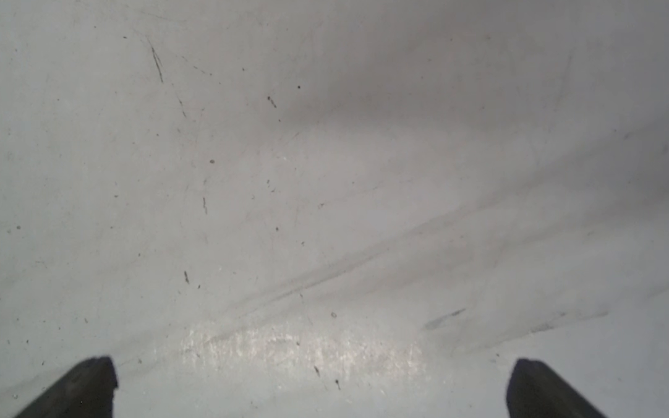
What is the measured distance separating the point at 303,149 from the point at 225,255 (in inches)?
2.11

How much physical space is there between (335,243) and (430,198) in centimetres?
3.9

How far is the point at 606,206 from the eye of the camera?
0.467 feet

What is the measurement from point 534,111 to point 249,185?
0.106 m

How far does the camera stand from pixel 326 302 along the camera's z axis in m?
0.170

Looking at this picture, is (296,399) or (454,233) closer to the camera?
(454,233)

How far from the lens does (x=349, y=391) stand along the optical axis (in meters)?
0.176

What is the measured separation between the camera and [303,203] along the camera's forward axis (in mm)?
162

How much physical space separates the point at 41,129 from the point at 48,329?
90 mm

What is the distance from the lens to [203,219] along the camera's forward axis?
6.79 inches

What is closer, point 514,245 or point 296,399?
point 514,245

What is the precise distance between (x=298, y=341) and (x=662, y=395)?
126 millimetres

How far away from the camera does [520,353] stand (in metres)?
0.159

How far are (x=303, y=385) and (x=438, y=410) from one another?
0.052 meters

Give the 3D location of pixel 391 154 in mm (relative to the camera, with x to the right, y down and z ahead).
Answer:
(20, -19, 152)

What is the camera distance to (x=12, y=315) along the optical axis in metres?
0.204

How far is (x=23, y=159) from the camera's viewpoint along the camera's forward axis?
184 mm

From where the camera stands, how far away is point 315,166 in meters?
0.158

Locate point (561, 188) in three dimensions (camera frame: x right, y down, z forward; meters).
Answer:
(0.075, -0.007, 0.144)

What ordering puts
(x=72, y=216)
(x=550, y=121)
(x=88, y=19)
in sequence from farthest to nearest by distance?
(x=72, y=216) > (x=88, y=19) > (x=550, y=121)

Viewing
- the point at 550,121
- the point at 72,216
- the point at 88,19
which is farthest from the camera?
the point at 72,216

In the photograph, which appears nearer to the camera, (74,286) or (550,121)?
(550,121)

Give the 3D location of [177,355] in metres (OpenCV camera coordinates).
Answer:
(-0.070, 0.059, 0.190)
